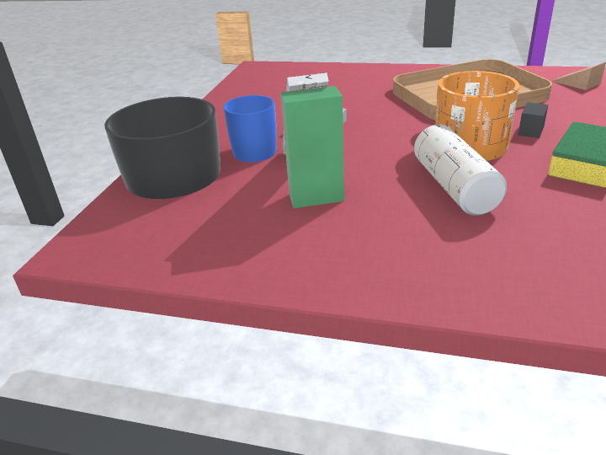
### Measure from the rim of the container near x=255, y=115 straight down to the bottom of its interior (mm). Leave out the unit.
62

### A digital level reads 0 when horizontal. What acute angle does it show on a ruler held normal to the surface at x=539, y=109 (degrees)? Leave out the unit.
90

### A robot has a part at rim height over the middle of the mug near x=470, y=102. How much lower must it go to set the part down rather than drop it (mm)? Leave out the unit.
80

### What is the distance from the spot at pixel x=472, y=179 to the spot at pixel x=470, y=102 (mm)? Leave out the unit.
137

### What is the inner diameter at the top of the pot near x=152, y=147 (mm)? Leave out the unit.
124

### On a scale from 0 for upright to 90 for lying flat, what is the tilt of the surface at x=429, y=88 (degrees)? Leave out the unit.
90

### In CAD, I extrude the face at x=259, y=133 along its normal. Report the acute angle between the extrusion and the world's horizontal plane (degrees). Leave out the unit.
2

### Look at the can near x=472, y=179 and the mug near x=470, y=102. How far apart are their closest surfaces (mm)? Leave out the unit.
6

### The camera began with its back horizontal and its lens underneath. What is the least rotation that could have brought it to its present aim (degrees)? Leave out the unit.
56

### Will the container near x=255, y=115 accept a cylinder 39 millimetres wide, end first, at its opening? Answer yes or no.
Yes

